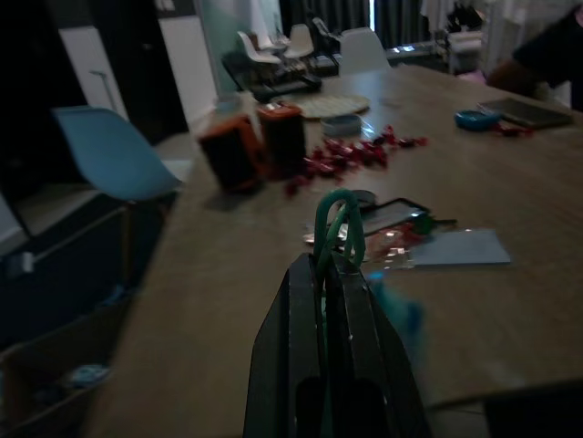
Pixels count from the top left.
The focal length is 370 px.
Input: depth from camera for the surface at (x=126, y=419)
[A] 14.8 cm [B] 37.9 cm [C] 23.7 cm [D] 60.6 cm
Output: C
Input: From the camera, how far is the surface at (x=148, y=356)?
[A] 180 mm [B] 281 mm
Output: B
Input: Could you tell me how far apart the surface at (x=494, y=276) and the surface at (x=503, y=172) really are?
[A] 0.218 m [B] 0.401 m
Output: A
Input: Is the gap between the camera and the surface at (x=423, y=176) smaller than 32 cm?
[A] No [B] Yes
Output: A
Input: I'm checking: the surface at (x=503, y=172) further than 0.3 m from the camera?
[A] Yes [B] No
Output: A
